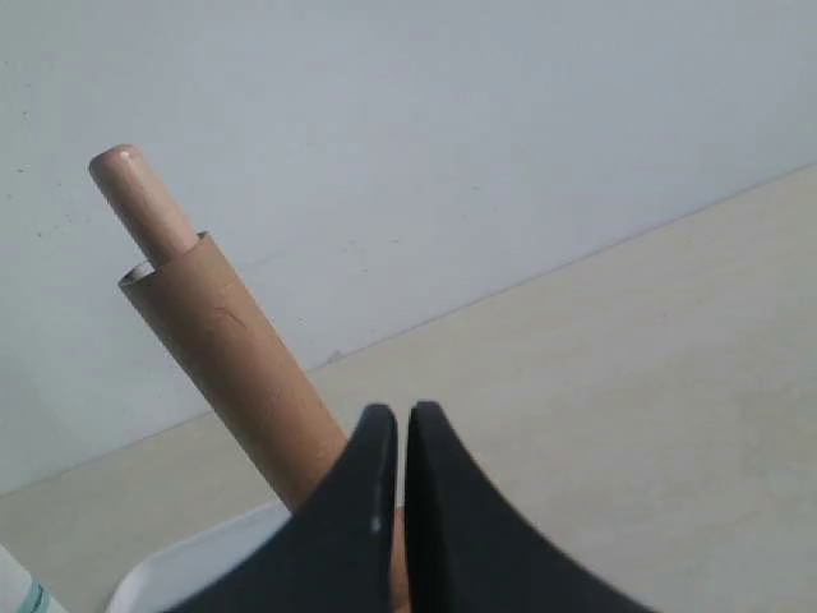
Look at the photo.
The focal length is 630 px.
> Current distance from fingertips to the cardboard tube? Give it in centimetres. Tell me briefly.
Straight-line range from the fingertips to the cardboard tube: 20.8cm.
